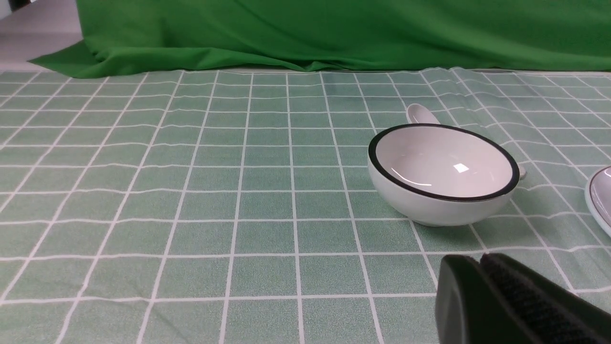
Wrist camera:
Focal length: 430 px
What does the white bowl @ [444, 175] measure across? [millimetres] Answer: I'd say 110 millimeters.
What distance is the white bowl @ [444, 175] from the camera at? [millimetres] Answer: 364 millimeters, roughly.
